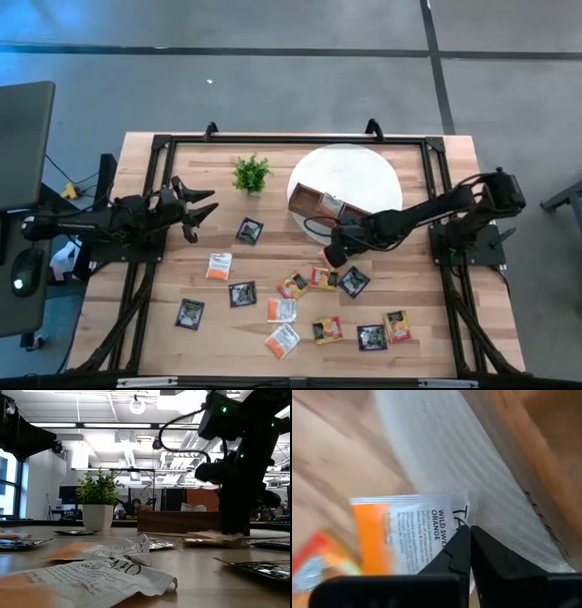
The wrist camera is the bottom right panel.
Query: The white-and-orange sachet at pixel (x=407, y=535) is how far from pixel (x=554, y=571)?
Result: 9.4cm
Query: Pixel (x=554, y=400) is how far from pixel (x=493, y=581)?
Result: 10.4cm
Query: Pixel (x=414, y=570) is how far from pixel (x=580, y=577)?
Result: 11.3cm
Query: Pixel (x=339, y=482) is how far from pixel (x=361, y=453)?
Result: 2.8cm
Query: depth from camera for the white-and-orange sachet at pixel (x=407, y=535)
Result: 13.4cm
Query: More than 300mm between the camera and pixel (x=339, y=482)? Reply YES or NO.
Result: NO
